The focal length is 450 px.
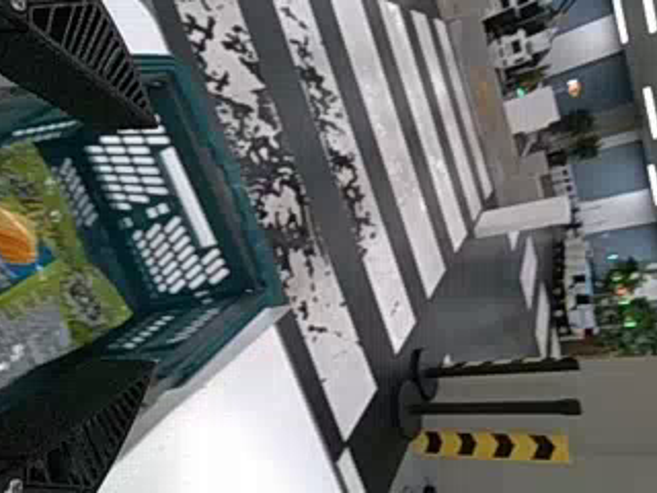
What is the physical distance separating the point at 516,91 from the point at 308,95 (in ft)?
23.164

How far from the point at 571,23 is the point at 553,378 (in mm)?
12966

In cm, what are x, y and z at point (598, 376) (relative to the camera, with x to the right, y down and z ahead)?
(154.5, 74.8, 258.6)

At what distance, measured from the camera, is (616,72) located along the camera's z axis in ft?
39.691

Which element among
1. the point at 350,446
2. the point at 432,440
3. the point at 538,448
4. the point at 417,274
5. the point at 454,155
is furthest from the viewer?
the point at 454,155

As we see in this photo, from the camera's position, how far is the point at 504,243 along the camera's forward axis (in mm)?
5985

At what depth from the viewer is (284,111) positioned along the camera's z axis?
210.3 cm

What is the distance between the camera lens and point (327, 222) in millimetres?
2249

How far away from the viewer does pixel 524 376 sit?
2.824 metres

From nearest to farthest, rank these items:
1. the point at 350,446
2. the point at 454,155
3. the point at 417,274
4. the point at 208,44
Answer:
1. the point at 208,44
2. the point at 350,446
3. the point at 417,274
4. the point at 454,155

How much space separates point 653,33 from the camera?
326.39 inches

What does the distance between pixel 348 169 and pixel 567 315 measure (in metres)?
7.690

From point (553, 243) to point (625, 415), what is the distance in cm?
986.0

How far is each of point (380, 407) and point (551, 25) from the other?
8.807 meters

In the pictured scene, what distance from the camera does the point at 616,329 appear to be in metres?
8.945

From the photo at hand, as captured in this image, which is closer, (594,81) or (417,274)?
(417,274)

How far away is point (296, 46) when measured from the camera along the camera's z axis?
2.325m

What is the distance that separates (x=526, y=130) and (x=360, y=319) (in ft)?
23.012

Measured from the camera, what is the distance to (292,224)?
1.993 meters

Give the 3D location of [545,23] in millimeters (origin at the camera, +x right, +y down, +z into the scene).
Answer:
(4004, -4135, 8288)

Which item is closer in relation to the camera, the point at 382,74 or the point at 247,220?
the point at 247,220

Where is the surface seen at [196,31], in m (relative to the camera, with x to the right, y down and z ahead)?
(-0.511, -0.828, 1.687)

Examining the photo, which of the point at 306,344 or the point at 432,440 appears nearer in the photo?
the point at 306,344
